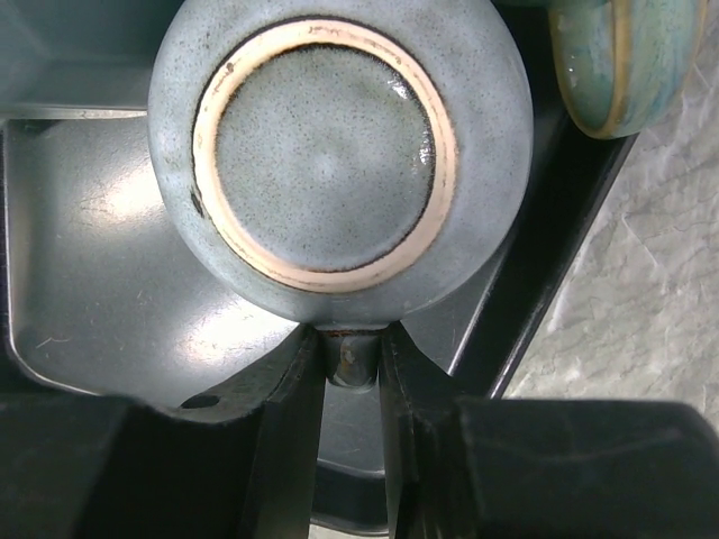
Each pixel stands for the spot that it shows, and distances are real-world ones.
What's the length of the vector from the spot at (145, 299) to the spot at (97, 464)? Round it. Tell me briefly.

~19 centimetres

Let me know the depth of the spot at (428, 219). Round it. Answer in a sentence.

The depth is 10 centimetres.

Estimate how far from the lens the spot at (585, 441) is. Round it. Answer in a sentence.

It's 3 centimetres away.

What's the depth to the spot at (508, 316)? Round it. Tell me briefly.

18 centimetres from the camera.

